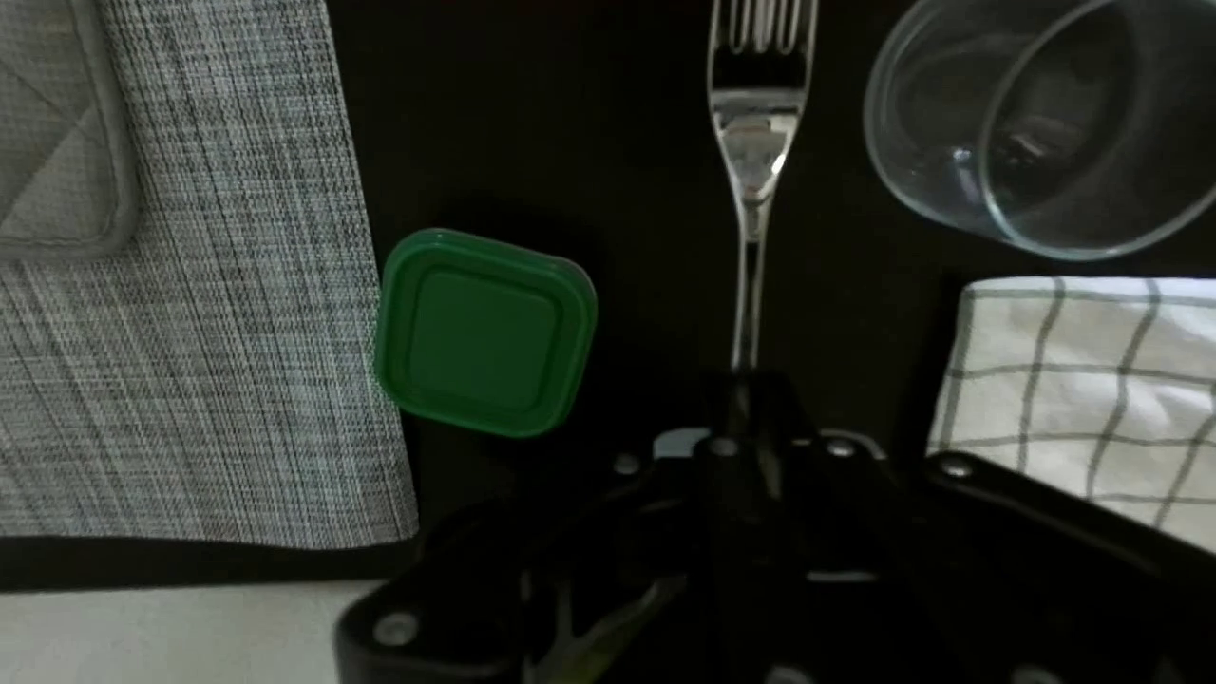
Between the fork near (x=762, y=34) and the green container near (x=487, y=302), the distance is 17.1 cm.
Of the fork and the green container, the camera is farther from the green container.
A grasp on the green container requires a jaw opening of about 8.9 cm.
